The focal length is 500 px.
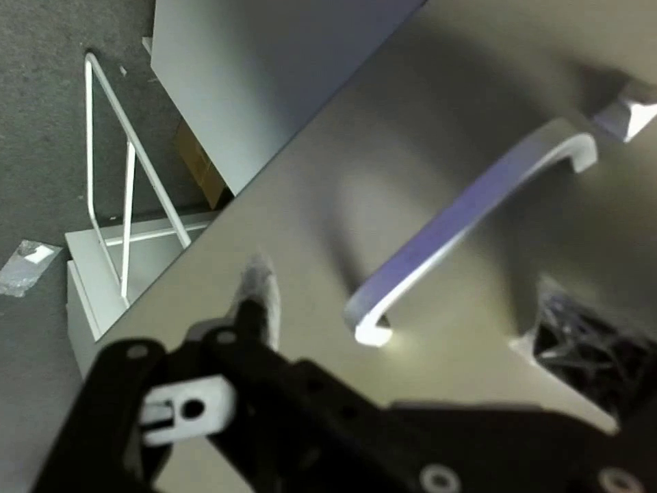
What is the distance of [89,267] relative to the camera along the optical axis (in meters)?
1.520

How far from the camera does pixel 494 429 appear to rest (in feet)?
0.300

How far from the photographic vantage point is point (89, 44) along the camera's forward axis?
1.141 metres

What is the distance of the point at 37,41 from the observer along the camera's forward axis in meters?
1.075

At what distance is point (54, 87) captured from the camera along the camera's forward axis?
3.858ft

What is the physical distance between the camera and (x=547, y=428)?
9.2cm

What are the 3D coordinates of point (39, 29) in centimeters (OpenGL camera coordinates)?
(-62.6, 47.0, -106.0)

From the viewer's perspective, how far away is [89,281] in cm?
149.9

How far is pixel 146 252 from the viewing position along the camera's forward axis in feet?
5.191

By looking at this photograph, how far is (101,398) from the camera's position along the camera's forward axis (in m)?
0.093
